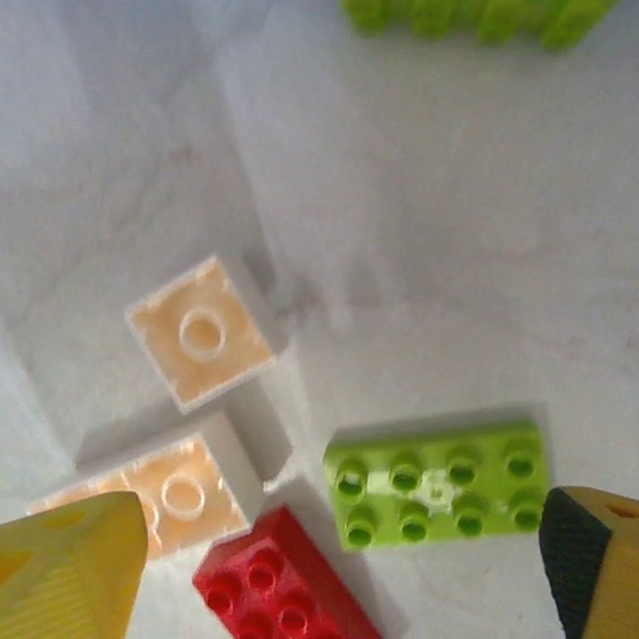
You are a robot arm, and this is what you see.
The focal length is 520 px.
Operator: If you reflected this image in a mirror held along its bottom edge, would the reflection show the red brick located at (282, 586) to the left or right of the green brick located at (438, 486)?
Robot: left
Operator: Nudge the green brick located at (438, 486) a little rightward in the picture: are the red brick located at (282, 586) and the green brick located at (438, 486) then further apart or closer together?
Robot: further apart
